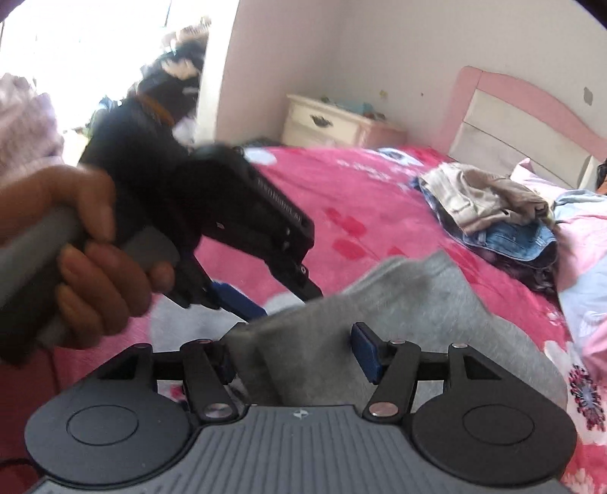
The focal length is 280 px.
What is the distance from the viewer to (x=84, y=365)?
0.536 feet

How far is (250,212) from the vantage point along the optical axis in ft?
0.435

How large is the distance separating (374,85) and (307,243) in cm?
158.1

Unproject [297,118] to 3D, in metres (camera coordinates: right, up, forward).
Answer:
(-0.040, 0.719, 1.320)

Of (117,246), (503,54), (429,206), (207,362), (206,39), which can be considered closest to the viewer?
(207,362)

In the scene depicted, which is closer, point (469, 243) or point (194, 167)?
point (194, 167)

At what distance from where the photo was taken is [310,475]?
0.039 m

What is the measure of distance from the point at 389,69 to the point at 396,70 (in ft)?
0.129

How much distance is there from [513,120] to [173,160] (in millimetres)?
1351

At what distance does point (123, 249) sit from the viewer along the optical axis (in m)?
0.112

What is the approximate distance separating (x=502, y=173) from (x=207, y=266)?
1230 mm

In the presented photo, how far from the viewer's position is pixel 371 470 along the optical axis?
0.129 feet

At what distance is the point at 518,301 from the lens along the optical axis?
383 millimetres

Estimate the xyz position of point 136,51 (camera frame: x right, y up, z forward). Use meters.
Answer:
(-1.097, 1.340, 1.206)

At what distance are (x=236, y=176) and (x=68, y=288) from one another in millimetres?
92

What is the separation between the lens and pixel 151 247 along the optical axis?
0.413ft

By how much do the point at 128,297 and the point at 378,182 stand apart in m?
0.597

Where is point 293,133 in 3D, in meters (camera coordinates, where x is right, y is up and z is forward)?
(-0.065, 0.655, 1.379)

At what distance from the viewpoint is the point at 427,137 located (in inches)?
49.49

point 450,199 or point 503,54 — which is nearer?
point 450,199

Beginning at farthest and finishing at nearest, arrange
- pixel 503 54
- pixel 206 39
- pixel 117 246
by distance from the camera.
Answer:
pixel 206 39 > pixel 503 54 > pixel 117 246

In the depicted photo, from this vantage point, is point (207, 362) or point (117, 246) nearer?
point (207, 362)

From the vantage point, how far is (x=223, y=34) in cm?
102.6
